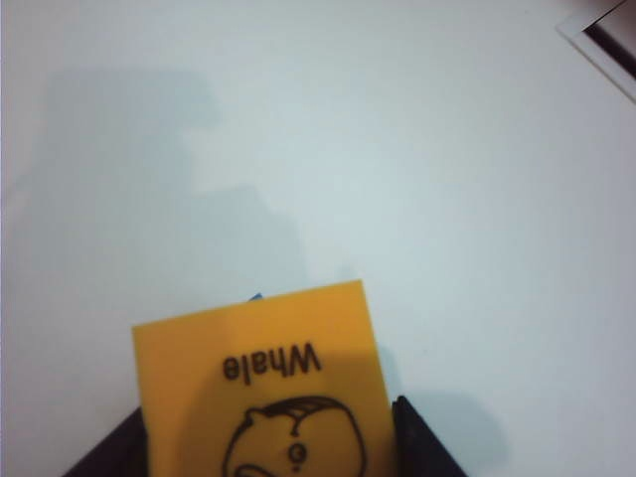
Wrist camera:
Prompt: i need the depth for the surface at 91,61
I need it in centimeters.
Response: Somewhere near 24.4 centimeters.

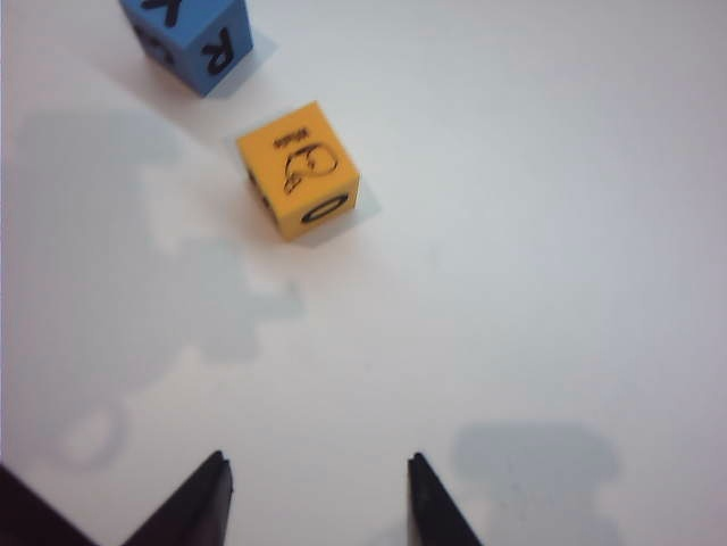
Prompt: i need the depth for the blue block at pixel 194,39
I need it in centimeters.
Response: Somewhere near 28.9 centimeters.

